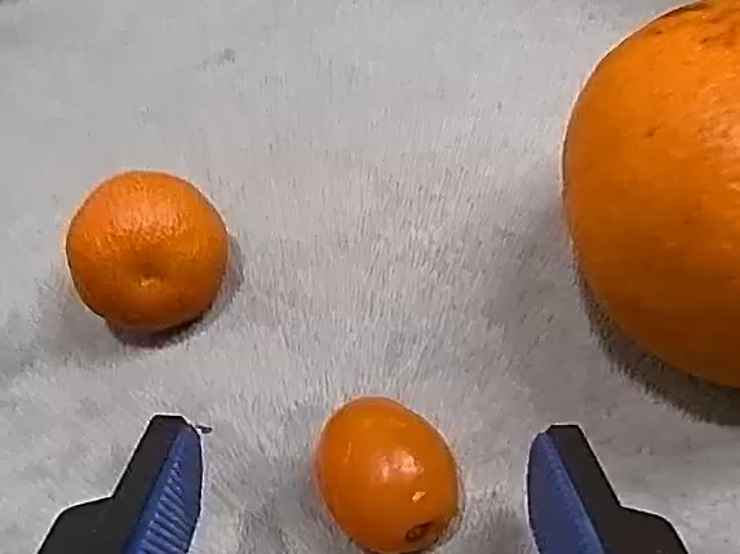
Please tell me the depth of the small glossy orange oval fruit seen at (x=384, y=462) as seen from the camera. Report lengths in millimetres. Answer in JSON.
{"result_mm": 127}

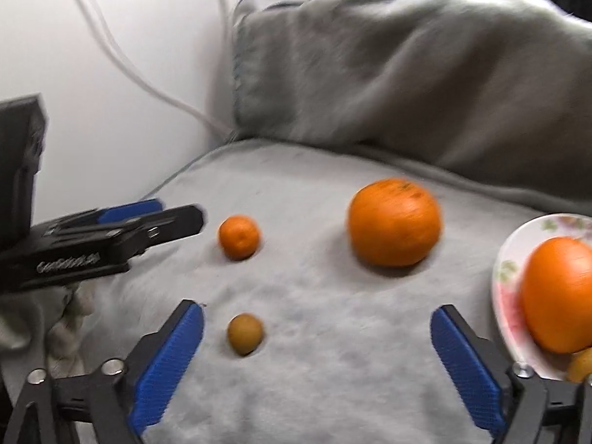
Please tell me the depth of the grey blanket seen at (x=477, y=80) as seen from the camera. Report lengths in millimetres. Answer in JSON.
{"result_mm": 230}

